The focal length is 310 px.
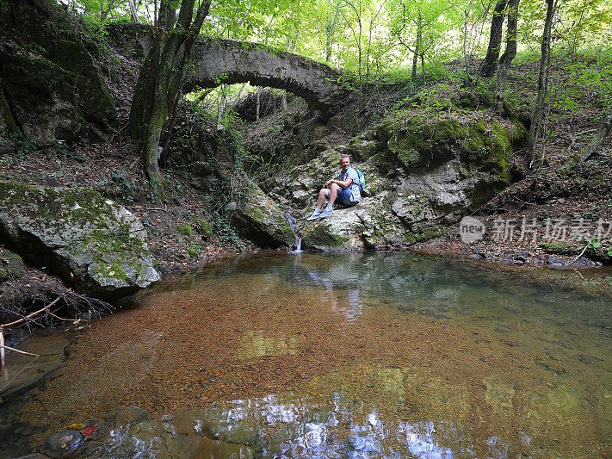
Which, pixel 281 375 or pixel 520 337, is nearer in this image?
pixel 281 375

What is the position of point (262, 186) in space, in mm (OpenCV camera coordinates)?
(-1758, -1767, 12494)

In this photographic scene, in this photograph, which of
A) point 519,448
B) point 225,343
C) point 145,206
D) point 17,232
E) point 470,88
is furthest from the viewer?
point 470,88

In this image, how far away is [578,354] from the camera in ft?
8.26

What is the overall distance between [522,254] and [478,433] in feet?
19.0

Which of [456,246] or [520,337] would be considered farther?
[456,246]

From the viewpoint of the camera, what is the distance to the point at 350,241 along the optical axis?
8.16 m

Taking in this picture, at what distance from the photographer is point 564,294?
4.12 meters

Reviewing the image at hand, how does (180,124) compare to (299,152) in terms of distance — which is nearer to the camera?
(180,124)

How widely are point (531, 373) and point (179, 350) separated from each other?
2.74m

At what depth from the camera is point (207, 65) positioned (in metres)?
9.78

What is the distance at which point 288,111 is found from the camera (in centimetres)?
1534

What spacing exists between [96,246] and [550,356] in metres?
4.61

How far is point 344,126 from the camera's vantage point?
12.9 m

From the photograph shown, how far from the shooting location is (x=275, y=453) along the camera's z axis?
5.11 ft

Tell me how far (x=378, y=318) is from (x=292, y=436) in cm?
190

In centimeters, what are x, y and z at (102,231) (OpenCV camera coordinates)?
(-250, 2, 376)

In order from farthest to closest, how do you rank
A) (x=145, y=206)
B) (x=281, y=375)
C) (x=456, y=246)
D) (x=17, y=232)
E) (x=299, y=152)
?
(x=299, y=152) > (x=456, y=246) > (x=145, y=206) > (x=17, y=232) > (x=281, y=375)

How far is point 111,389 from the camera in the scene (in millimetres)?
2012

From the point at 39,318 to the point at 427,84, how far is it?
12900 mm

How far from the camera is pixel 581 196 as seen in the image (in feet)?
23.6

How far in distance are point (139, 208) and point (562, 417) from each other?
6672mm

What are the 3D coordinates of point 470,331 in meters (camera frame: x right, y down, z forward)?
(1.60, 0.99, 2.96)
